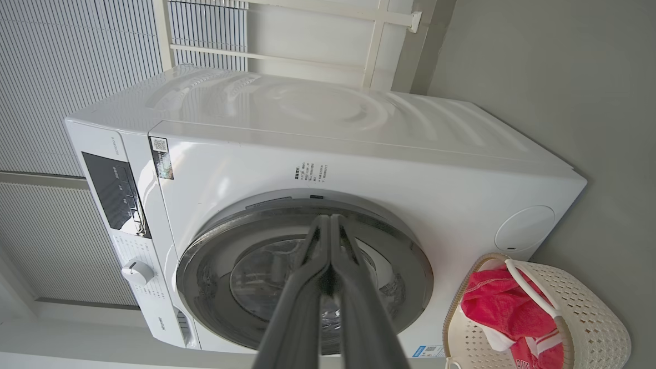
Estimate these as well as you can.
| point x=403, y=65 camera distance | 124.4 centimeters |
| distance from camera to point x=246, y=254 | 45.9 centimeters |
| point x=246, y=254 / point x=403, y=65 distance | 111.9 centimeters |
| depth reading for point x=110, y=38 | 107.3 centimeters |
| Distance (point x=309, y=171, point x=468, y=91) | 70.3 centimeters |
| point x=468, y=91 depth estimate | 86.3 centimeters |
